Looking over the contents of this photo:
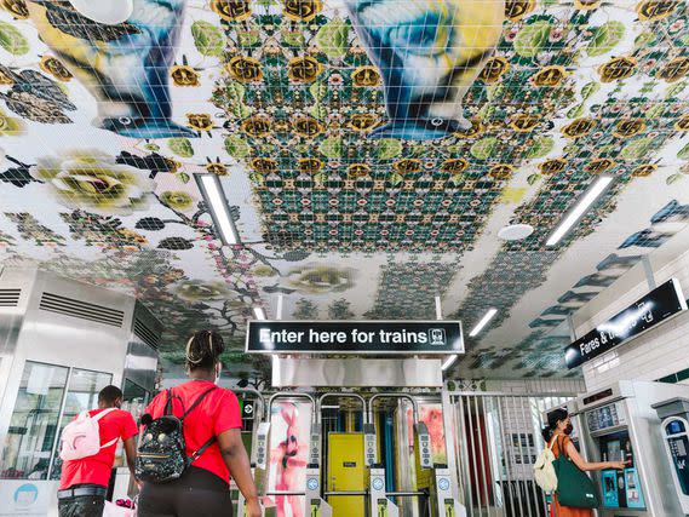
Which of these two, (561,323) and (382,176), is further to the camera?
(561,323)

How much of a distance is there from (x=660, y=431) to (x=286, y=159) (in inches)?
162

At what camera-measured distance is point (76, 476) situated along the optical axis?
10.7ft

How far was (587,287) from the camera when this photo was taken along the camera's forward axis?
628 cm

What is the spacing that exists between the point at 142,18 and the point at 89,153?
1.47m

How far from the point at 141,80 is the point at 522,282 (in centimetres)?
490

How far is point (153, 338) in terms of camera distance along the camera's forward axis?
7661 mm

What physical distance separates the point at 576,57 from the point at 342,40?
1.40 meters

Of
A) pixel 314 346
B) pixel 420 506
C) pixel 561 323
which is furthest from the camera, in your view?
pixel 420 506

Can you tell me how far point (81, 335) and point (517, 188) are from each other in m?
5.29

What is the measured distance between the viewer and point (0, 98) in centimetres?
321

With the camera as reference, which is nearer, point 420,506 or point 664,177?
point 664,177

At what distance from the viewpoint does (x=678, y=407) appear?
4.22 m

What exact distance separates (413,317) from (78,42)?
5767 millimetres

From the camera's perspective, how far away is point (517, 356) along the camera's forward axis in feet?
31.9

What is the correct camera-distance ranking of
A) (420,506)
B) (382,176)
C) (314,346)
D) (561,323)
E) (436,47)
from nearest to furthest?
(436,47) < (382,176) < (314,346) < (561,323) < (420,506)

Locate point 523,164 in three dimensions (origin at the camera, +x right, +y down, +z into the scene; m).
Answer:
(1.40, -0.74, 3.91)

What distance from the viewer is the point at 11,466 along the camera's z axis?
512cm

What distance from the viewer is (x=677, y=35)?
2.83 m

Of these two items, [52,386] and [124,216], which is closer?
[124,216]

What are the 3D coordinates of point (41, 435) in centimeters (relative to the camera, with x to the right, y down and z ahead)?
(-342, 200, 546)

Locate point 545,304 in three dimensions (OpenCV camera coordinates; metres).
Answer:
(2.75, 0.63, 6.87)

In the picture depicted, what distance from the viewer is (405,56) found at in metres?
2.90
